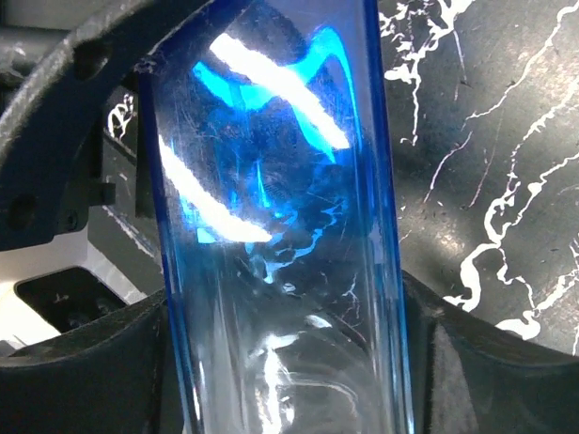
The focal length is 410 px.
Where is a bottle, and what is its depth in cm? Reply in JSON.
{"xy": [264, 108], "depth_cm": 9.4}
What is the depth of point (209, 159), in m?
0.10
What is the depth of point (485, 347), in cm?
7.7
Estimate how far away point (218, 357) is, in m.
0.10
